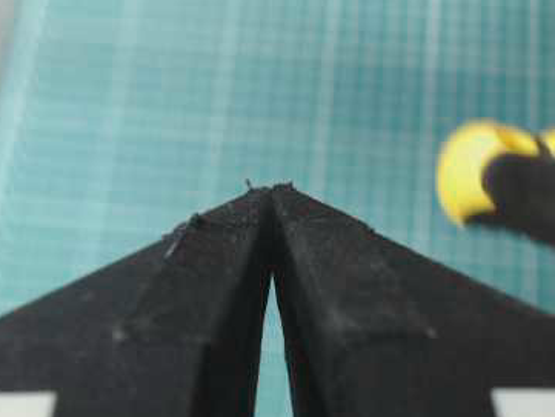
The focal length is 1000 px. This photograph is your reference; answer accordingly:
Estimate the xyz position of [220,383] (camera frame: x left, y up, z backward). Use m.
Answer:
(0.005, -0.016, -0.093)

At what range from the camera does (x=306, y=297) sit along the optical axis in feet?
0.35

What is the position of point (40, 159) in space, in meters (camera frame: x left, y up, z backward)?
(0.107, 0.022, -0.449)

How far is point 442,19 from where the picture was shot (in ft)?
1.54

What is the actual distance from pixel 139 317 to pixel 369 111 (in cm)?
37.1

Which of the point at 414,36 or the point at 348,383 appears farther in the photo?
the point at 414,36

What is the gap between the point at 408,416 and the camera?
0.08m

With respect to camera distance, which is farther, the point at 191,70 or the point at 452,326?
the point at 191,70

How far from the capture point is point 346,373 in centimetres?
8.3

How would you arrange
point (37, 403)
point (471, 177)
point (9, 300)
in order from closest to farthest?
point (37, 403) < point (471, 177) < point (9, 300)

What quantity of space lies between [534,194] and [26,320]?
18.6cm

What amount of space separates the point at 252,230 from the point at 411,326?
0.04m

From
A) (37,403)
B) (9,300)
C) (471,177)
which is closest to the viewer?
(37,403)

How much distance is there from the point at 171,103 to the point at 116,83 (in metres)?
0.03

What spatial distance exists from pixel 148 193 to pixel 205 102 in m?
0.05

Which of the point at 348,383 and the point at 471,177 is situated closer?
the point at 348,383

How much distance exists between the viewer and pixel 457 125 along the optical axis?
453mm

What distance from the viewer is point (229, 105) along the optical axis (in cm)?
45.7

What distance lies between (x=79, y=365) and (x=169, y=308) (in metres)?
0.01

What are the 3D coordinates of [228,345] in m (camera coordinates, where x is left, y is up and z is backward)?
(0.005, -0.014, -0.102)

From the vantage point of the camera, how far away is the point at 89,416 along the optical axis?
77 millimetres

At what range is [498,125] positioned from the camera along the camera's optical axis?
45.3 centimetres

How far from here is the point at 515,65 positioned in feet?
1.51
